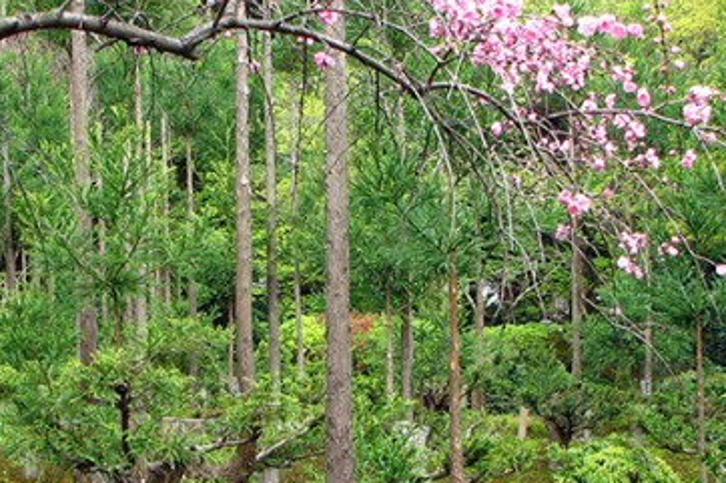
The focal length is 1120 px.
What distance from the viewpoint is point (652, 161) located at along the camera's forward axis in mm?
4537

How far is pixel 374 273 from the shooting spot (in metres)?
12.9

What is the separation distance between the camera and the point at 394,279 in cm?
1289

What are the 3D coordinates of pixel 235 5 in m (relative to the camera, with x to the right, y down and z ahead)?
(-0.40, -0.74, 3.45)

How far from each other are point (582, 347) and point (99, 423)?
463 inches

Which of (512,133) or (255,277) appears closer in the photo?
(512,133)

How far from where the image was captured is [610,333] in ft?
48.5

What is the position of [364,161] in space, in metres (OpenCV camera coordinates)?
(0.01, -0.73, 10.21)

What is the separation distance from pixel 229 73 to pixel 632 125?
1360 cm

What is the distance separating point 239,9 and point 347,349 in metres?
4.05

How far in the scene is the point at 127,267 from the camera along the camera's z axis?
8506mm

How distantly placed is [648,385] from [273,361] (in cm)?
567

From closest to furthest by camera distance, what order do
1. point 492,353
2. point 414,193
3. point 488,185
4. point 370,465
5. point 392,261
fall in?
point 488,185
point 370,465
point 414,193
point 392,261
point 492,353

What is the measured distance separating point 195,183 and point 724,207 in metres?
16.1

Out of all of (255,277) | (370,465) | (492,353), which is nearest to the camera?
(370,465)

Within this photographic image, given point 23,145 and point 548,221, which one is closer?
point 23,145

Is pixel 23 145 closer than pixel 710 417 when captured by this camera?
Yes

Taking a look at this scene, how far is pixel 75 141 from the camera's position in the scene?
9.65 m

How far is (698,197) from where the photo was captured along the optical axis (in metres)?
9.36

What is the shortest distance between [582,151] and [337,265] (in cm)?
393

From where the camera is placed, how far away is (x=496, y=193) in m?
2.94

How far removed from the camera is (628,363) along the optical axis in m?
17.0

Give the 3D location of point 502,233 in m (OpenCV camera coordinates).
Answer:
(0.34, -0.02, 2.76)
